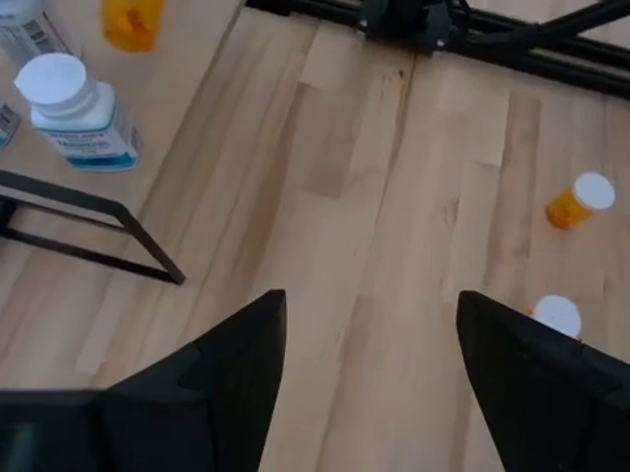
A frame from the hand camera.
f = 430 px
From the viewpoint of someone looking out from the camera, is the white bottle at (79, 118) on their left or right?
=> left
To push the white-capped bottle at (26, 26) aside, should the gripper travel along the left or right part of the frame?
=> left
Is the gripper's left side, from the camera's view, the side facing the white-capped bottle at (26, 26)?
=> yes
